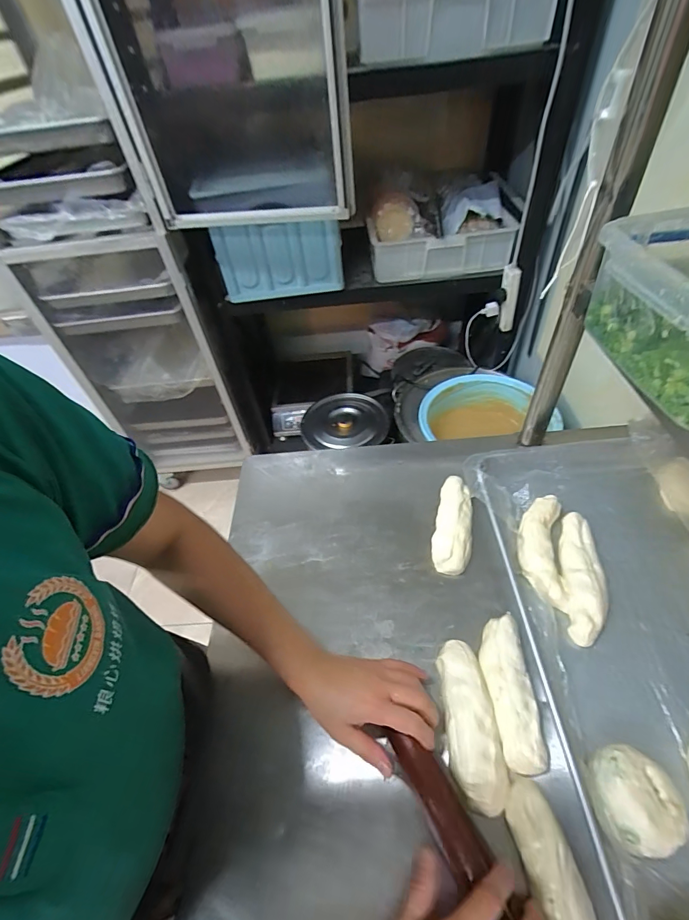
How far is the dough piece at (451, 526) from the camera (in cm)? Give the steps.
Edges: (453, 475), (450, 577)
Real size ≈ 15.1 cm
Size in the image = √((453 - 450)² + (577 - 475)²) = 102 px
Focal length ≈ 400 px
Distance = focal length · real size / size in the image = 400 · 15.1 / 102 = 59.2 cm
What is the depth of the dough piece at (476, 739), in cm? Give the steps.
Edges: (450, 640), (491, 817)
Real size ≈ 20.0 cm
Size in the image = √((491 - 450)² + (817 - 640)²) = 182 px
Distance = focal length · real size / size in the image = 400 · 20.0 / 182 = 44.0 cm
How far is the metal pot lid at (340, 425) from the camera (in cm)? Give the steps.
Edges: (300, 427), (390, 415)
Real size ≈ 33.0 cm
Size in the image = √((390 - 300)² + (427 - 415)²) = 91 px
Distance = focal length · real size / size in the image = 400 · 33.0 / 91 = 145.1 cm
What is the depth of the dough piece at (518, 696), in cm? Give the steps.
Edges: (491, 619), (533, 777)
Real size ≈ 18.4 cm
Size in the image = √((533 - 491)² + (777 - 619)²) = 163 px
Distance = focal length · real size / size in the image = 400 · 18.4 / 163 = 45.2 cm
